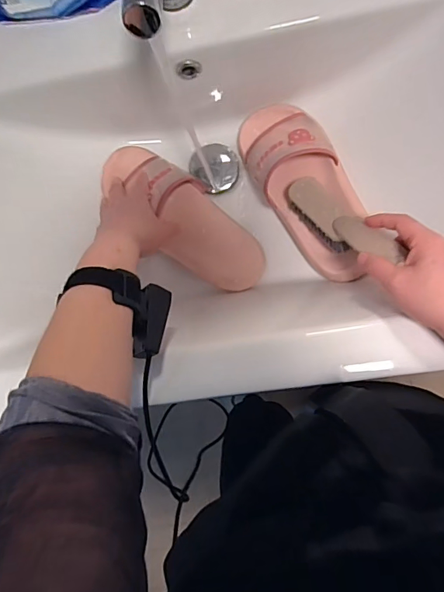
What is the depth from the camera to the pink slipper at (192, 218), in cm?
58.8
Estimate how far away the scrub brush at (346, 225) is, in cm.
48.7
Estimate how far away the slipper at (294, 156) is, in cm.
55.4
